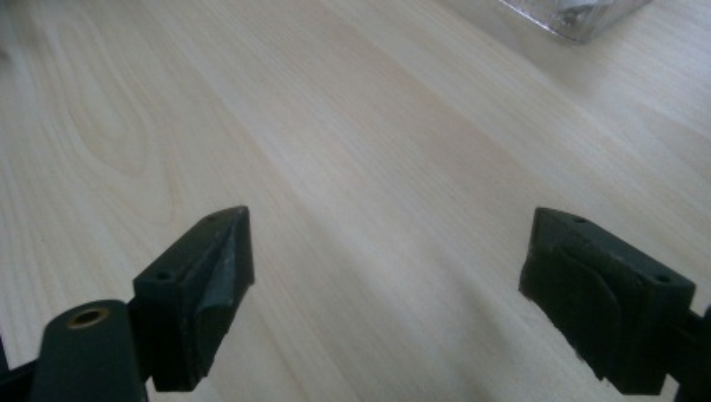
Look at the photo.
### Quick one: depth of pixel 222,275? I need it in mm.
78

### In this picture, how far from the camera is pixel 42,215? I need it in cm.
14.7

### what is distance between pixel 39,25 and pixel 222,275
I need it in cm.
22.5

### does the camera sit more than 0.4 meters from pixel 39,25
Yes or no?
no

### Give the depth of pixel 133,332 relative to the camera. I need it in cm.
6.3

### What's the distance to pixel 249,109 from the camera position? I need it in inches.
6.7

